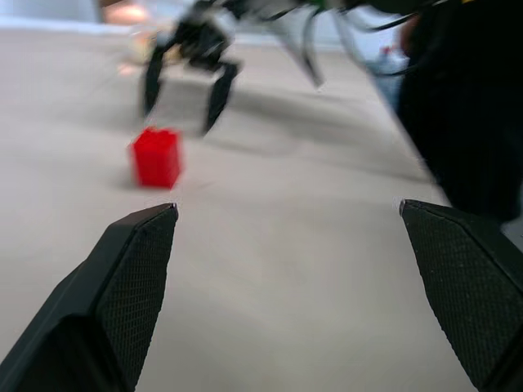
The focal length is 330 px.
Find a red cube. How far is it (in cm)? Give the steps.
Pixel: (157, 147)
Edges: (156, 129), (156, 186)
Size in the image = 186 - 129 = 57 px
True size ~ 4.6 cm
Depth = focal length * true size / size in the image = 330 * 4.6 / 57 = 26.6 cm
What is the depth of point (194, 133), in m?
0.341
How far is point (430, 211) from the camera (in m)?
0.085
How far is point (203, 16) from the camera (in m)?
0.326
